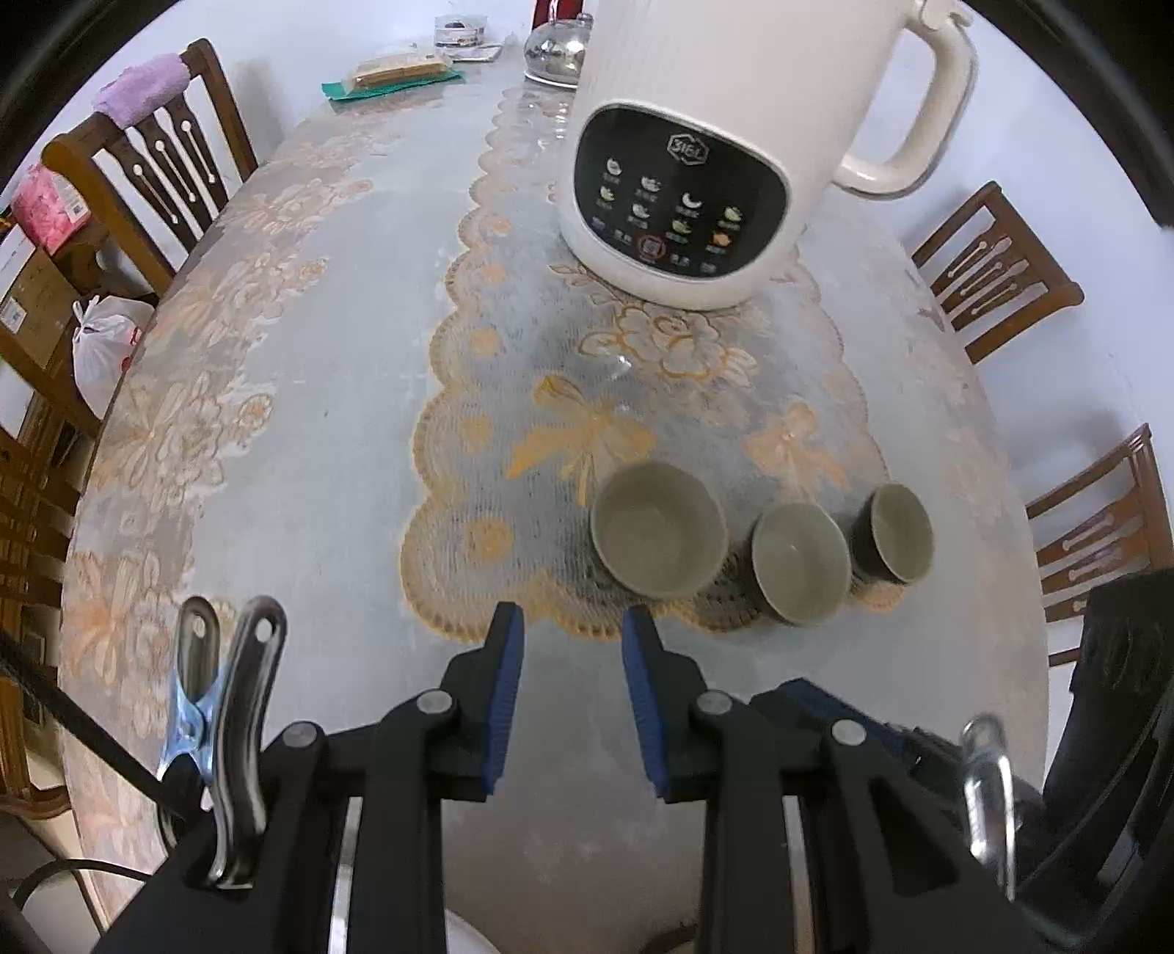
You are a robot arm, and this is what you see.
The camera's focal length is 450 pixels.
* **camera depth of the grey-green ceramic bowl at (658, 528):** 19.8 centimetres.
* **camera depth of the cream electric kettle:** 14.6 centimetres.
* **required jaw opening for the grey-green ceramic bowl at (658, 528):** 5.5 centimetres.
